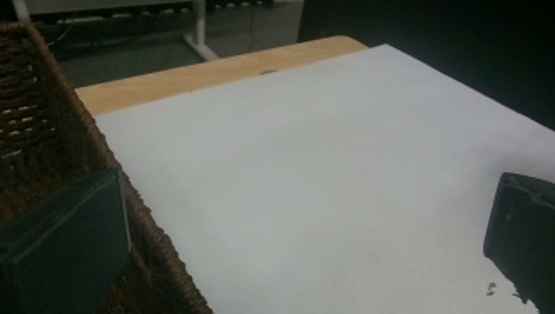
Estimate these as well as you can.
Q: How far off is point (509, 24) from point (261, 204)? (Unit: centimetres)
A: approximately 89.7 cm
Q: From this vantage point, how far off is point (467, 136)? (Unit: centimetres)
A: approximately 47.6 cm
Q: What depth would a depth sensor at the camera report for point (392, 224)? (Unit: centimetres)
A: approximately 33.6 cm
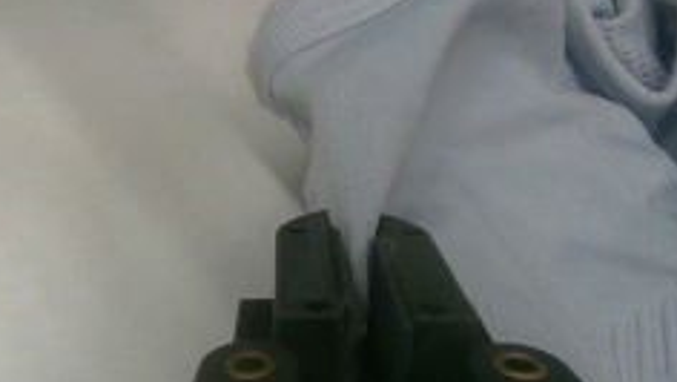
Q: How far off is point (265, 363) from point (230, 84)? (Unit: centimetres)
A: approximately 14.4 cm
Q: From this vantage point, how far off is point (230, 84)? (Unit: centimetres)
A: approximately 20.1 cm
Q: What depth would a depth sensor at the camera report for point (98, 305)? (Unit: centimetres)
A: approximately 15.3 cm
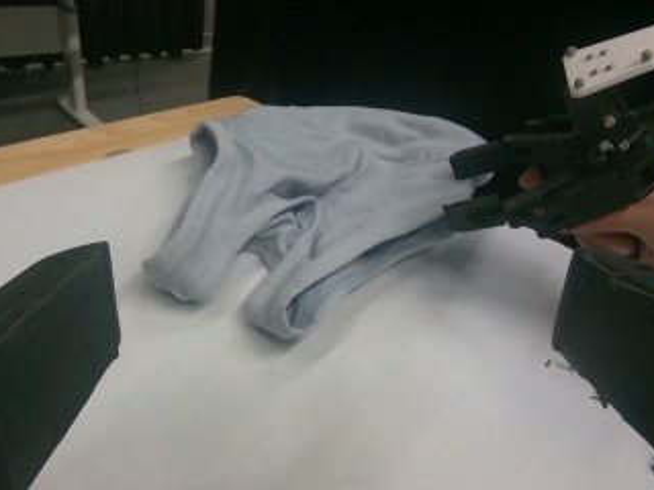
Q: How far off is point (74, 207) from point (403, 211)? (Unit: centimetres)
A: approximately 26.9 cm
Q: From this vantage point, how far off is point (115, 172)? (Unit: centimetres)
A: approximately 39.6 cm
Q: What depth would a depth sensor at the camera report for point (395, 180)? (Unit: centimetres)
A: approximately 42.4 cm
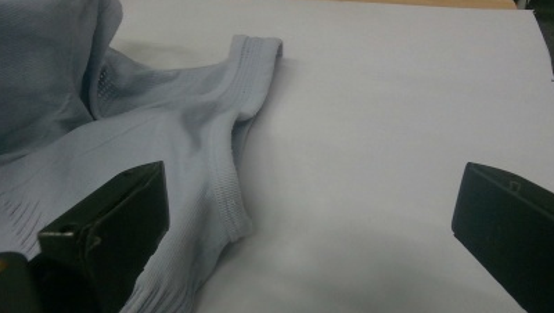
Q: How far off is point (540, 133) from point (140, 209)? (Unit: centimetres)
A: approximately 25.1 cm
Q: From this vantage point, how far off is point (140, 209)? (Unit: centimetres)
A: approximately 7.3 cm
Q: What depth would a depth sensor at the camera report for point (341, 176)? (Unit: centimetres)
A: approximately 19.7 cm
